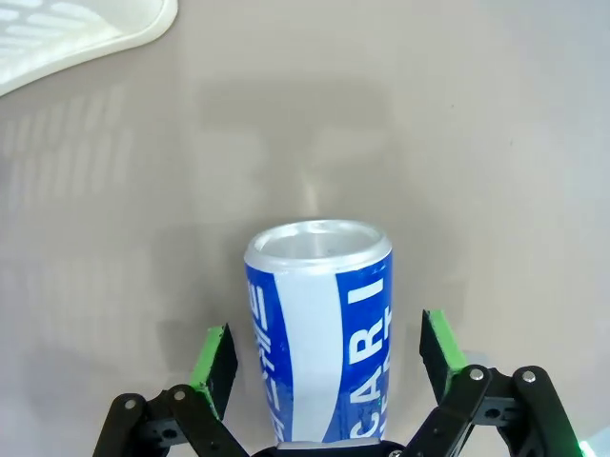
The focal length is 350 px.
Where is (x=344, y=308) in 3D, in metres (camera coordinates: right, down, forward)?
(0.012, 0.022, 0.100)

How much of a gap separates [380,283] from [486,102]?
10.4cm

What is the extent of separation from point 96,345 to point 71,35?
151mm

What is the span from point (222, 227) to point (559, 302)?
0.201 meters

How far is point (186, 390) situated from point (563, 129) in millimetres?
214

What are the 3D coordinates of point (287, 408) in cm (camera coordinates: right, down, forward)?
(-0.7, 6.4, 11.4)

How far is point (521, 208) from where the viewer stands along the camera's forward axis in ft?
0.506

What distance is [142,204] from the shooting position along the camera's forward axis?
5.39 inches

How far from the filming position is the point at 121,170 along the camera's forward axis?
13.2 centimetres

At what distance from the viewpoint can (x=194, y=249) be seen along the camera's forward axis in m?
0.144

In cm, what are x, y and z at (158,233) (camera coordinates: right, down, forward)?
(-6.4, 0.0, 14.1)

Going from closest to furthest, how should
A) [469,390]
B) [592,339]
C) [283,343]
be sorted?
[469,390]
[283,343]
[592,339]

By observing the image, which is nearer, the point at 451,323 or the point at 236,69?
the point at 236,69

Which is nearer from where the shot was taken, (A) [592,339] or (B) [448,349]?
(B) [448,349]

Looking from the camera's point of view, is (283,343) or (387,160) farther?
(387,160)

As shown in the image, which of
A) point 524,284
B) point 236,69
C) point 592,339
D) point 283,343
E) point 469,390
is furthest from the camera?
point 592,339

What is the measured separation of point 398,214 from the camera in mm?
149

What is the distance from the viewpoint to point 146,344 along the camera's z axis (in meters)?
0.153

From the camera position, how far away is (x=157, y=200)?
5.40 inches

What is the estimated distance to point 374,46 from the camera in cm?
12.9

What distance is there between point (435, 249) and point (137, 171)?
0.453 ft

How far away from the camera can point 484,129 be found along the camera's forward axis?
0.142m

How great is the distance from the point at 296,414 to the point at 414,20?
0.168 metres
